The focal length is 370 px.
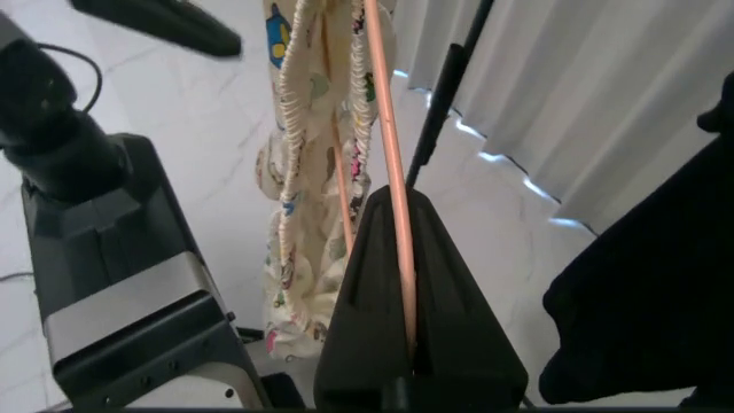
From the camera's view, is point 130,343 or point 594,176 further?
point 594,176

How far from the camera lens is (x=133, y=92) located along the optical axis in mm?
1551

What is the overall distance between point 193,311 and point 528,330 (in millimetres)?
1088

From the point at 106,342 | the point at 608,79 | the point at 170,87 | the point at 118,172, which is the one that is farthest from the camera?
the point at 170,87

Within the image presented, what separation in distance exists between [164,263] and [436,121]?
59.1cm

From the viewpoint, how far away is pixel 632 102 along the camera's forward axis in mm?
1161

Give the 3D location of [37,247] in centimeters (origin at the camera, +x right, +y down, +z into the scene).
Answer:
(-35.3, 4.2, 39.4)

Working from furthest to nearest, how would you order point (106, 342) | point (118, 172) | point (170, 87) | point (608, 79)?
1. point (170, 87)
2. point (608, 79)
3. point (118, 172)
4. point (106, 342)

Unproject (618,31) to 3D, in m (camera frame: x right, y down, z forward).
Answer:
(0.769, -0.534, 1.109)

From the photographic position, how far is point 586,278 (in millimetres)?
679

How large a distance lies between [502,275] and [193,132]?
1287mm

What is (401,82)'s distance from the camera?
1.91 metres

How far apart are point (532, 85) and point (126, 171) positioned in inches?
54.98

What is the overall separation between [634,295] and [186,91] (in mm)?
1703

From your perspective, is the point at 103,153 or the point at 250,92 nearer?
the point at 103,153

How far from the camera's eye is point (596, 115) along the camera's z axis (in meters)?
1.27

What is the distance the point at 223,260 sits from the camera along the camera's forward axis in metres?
1.17

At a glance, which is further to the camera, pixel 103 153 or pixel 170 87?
pixel 170 87

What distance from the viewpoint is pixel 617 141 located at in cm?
122.7

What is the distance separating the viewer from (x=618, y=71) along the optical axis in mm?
1150

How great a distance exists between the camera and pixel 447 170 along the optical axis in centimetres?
156.2

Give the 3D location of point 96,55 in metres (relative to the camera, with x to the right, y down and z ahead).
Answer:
(-1.217, -0.692, 1.661)

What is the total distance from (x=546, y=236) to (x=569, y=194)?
19.7cm
